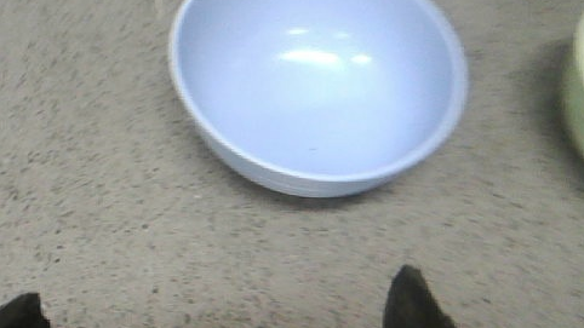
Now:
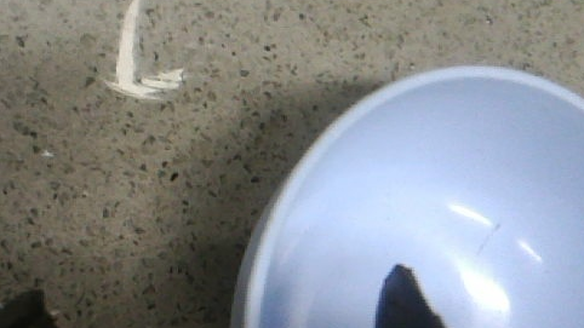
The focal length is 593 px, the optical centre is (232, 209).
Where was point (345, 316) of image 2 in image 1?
[273, 104]
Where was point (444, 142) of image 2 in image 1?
out of view
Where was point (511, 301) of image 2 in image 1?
[377, 83]
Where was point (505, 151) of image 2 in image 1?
out of view
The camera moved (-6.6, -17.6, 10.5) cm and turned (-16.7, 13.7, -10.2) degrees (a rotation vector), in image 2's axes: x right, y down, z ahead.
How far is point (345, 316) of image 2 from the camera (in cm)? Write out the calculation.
In image 1: (273, 104)
Lens distortion: small
Corrected for the turn = (273, 104) rotated by (16.7, -13.7, 10.2) degrees = (164, -95)
Shift in y = -95 - 316 = -411 px
Pixels from centre = -95 - 209 = -304 px
Depth = (focal length · move down - pixels from centre · move ahead) / shift = (593 · (-17.6) - (-304) · 10.5) / (-411) = (-10436.8 - (-3192)) / (-411) = -7244.8 / (-411) = 17.6 cm
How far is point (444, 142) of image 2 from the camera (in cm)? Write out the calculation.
In image 1: out of view, so can't triangulate
Depth by eye ≈ 16.3 cm
